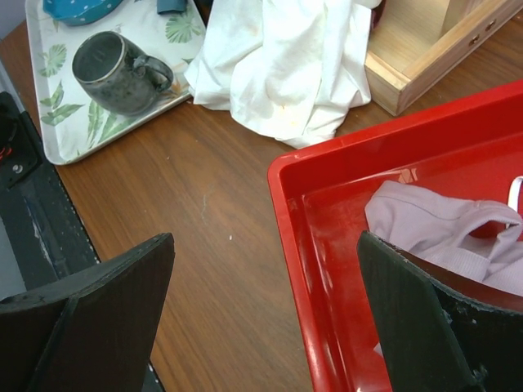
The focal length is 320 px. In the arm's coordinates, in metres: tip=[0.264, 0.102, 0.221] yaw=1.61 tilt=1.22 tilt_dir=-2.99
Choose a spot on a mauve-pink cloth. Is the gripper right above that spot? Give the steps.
Mauve-pink cloth: at (431, 224)
Going straight down, the gripper lands at: (321, 278)
Gap right in the picture: about 0.107 m
Gap up in the picture: about 0.044 m
Picture right, in the arm's axes = (cos(yaw), sin(yaw)) = (cos(1.61), sin(1.61)) = (-0.039, 0.999)
Picture up, in the arm's axes = (-sin(yaw), cos(yaw)) = (-0.999, -0.039)
Move = gap right * picture right + gap up * picture up = 0.107 * (-0.039, 0.999) + 0.044 * (-0.999, -0.039) = (-0.048, 0.105) m
Goal = tip + move = (0.264, 0.102) + (-0.048, 0.105) = (0.216, 0.207) m
Length of the move = sqrt((-0.048)^2 + 0.105^2) = 0.115 m
Lined up (within 0.02 m)? 0.115 >= 0.02, so no
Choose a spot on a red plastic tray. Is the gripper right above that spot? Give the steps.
Red plastic tray: at (458, 149)
Going straight down, the gripper lands at: (321, 278)
Gap right in the picture: about 0.149 m
Gap up in the picture: about 0.127 m
Picture right, in the arm's axes = (cos(yaw), sin(yaw)) = (cos(1.61), sin(1.61)) = (-0.039, 0.999)
Picture up, in the arm's axes = (-sin(yaw), cos(yaw)) = (-0.999, -0.039)
Move = gap right * picture right + gap up * picture up = 0.149 * (-0.039, 0.999) + 0.127 * (-0.999, -0.039) = (-0.133, 0.144) m
Goal = tip + move = (0.264, 0.102) + (-0.133, 0.144) = (0.131, 0.246) m
Length of the move = sqrt((-0.133)^2 + 0.144^2) = 0.196 m
Lined up (within 0.02 m)? 0.196 >= 0.02, so no
